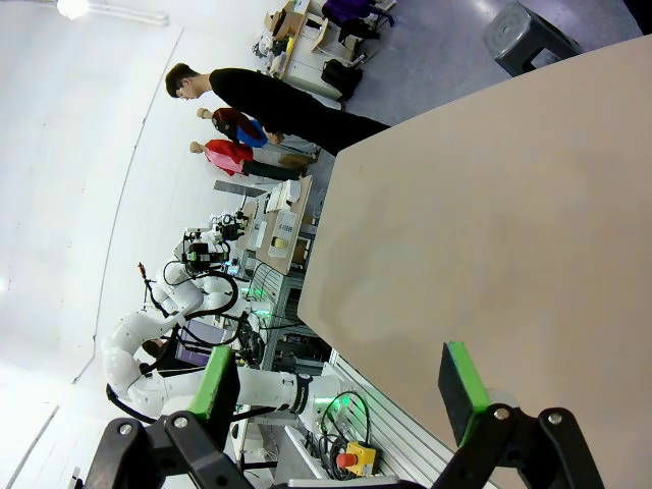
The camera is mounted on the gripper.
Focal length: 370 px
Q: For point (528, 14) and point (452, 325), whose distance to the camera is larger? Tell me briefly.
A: Of point (528, 14) and point (452, 325), the one sitting further away is point (528, 14).
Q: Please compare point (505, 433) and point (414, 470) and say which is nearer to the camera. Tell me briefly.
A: Comparing point (505, 433) with point (414, 470), the nearer to the camera is point (505, 433).
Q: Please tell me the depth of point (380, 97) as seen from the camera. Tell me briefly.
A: From the viewpoint of this photo, point (380, 97) is 330.9 centimetres away.
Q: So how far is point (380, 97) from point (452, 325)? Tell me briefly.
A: A string stretched from point (380, 97) to point (452, 325) would measure 319.1 centimetres.
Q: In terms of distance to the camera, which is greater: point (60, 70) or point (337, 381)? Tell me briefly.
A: Given point (60, 70) and point (337, 381), the farther one from the lens is point (60, 70).
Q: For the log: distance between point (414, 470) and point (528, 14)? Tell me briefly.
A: The straight-line distance between point (414, 470) and point (528, 14) is 154.4 centimetres.
